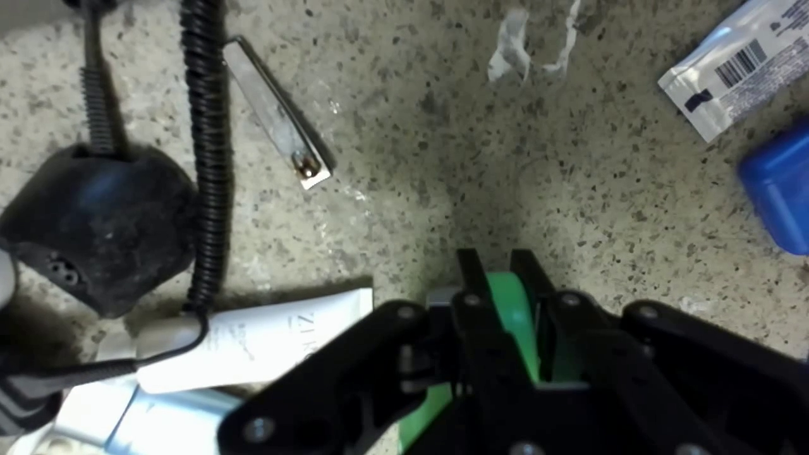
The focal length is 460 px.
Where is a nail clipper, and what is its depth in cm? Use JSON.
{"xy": [275, 113], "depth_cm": 16.7}
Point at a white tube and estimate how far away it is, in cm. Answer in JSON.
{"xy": [284, 337], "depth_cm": 19.3}
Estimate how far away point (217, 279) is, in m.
0.19
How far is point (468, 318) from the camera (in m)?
0.12
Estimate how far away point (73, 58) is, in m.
0.17
